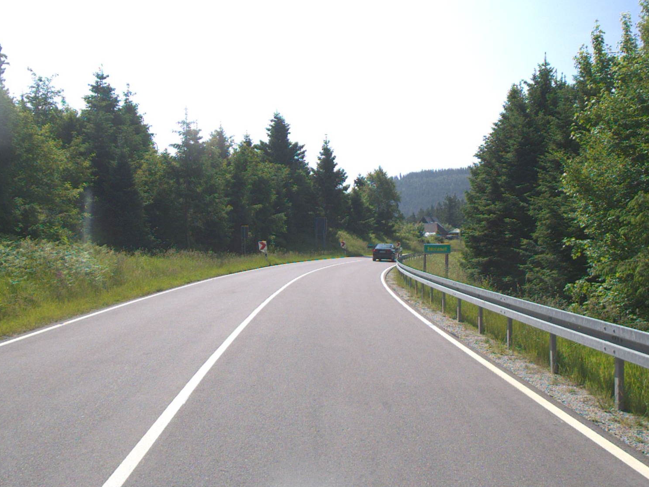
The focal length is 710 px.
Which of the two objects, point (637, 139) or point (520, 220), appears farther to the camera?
point (520, 220)

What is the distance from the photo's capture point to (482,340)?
11.7 metres

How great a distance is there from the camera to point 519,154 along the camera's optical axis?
125 feet

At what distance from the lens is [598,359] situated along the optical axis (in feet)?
27.1

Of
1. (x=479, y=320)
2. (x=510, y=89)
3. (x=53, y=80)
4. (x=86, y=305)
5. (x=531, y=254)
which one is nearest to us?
(x=479, y=320)

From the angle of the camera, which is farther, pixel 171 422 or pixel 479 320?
pixel 479 320

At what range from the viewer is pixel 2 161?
23.9 meters

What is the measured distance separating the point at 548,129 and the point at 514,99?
2.52 metres

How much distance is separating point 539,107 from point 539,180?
11157 millimetres

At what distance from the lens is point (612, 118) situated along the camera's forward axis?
19.0m

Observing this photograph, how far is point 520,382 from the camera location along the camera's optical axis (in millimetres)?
7968

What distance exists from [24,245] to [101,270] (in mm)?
4237

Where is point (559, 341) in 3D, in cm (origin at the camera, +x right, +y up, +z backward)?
(313, -125, -940)

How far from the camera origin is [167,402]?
266 inches

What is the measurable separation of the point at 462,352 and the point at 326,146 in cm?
7065

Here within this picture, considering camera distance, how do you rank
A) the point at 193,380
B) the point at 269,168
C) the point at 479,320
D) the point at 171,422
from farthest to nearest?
the point at 269,168, the point at 479,320, the point at 193,380, the point at 171,422

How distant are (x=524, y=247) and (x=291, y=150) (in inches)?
1729

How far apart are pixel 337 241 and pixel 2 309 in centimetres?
6413

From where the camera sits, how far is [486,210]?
38001 millimetres

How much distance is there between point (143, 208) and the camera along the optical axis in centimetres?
4419

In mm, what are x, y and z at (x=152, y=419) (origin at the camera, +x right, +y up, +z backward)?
(-1448, -1417, -5960)

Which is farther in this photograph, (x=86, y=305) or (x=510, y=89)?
(x=510, y=89)

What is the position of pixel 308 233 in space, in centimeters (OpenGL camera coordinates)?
(-170, 99, -7635)
